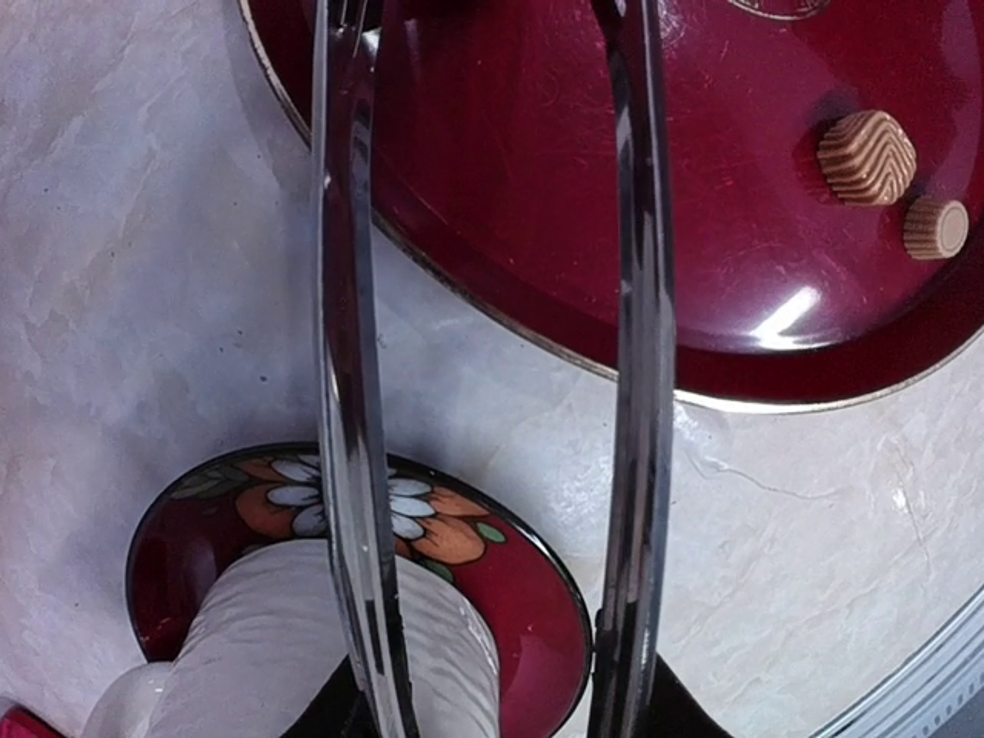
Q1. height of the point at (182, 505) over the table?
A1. around 1.7 centimeters

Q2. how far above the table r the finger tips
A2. around 6.8 centimeters

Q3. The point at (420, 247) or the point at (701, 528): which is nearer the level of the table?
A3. the point at (701, 528)

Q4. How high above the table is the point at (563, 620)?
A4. around 1.9 centimeters

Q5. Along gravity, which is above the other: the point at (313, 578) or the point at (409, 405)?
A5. the point at (313, 578)

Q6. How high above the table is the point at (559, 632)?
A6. around 1.8 centimeters

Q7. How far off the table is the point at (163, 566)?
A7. around 1.6 centimeters

